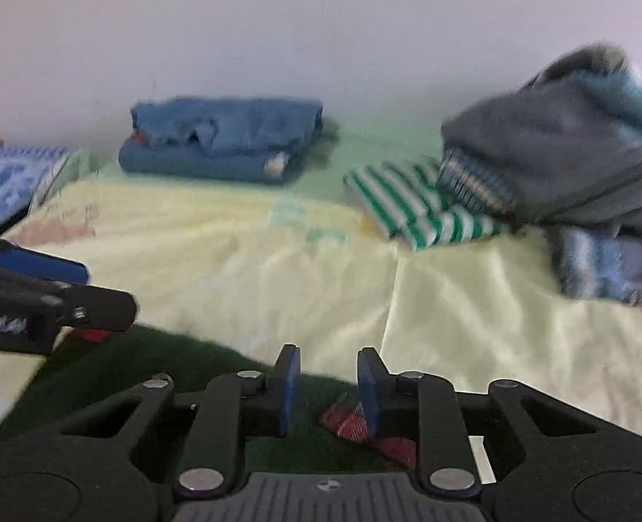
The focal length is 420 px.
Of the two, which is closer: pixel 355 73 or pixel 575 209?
pixel 575 209

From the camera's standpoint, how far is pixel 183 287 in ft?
1.040

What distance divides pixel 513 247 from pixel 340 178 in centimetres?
21.1

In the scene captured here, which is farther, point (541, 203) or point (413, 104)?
point (413, 104)

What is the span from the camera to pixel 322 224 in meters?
0.386

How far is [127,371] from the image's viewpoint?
209 millimetres

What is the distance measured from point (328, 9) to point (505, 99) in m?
0.306

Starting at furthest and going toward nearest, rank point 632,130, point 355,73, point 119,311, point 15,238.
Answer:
point 355,73
point 15,238
point 632,130
point 119,311

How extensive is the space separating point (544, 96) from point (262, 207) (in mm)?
285

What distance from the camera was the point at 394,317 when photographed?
0.931ft

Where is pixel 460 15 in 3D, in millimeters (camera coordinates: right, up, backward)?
(178, 315, -460)

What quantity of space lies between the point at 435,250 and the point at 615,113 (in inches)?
8.07

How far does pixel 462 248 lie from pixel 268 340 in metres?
0.179

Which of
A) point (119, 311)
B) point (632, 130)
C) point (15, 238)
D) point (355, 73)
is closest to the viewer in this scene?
point (119, 311)

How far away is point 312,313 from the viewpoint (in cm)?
29.3

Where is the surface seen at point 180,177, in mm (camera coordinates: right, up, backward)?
(-167, 97, -477)

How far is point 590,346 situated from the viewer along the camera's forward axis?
245 millimetres

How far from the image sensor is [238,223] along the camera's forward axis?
393 millimetres

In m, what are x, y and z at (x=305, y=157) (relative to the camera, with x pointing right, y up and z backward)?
(-0.019, 0.125, -0.507)

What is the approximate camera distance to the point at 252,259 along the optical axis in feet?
1.140

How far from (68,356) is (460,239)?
0.309m

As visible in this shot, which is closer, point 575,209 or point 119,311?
point 119,311

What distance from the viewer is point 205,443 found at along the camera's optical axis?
6.5 cm
